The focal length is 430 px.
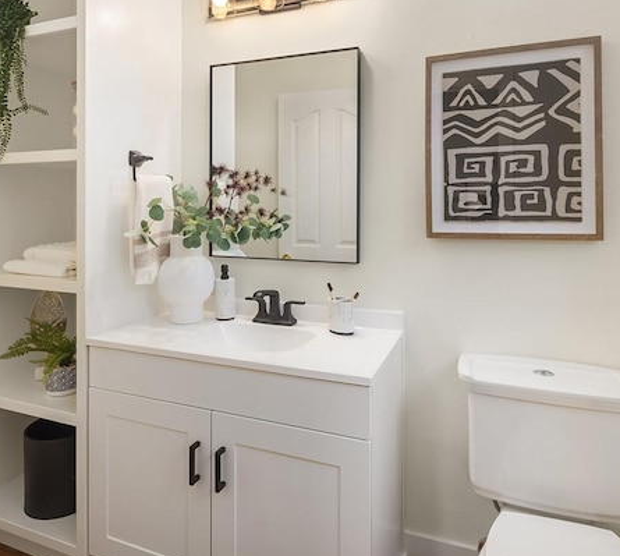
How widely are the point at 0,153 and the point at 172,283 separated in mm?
754

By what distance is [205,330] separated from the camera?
5.16 ft

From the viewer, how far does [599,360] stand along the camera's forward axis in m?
1.35

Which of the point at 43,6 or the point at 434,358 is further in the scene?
the point at 43,6

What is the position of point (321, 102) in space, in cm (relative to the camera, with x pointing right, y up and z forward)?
(4, 65, 159)

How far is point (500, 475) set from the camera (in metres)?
1.25

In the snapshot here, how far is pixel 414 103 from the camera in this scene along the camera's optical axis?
1498 mm

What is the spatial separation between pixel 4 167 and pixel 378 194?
1.47 m

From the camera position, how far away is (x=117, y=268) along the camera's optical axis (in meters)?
1.60

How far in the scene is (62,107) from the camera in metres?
1.97

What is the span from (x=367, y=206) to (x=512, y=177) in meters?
0.49

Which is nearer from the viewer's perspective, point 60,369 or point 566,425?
point 566,425

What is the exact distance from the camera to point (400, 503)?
60.9 inches

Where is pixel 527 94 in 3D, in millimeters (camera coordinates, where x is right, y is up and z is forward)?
(692, 586, 1338)

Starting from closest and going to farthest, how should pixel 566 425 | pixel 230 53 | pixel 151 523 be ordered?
pixel 566 425 < pixel 151 523 < pixel 230 53

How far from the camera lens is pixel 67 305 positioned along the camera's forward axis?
77.9 inches

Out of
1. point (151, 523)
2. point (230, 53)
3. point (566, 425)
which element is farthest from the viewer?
point (230, 53)

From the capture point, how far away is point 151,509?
4.59ft

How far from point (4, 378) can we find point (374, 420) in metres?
1.57

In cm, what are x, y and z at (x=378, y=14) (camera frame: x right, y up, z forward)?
(25, 95, 152)

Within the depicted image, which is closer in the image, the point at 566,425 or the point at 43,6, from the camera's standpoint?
the point at 566,425

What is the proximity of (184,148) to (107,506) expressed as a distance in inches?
54.1

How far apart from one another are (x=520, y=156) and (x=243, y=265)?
1.10 m
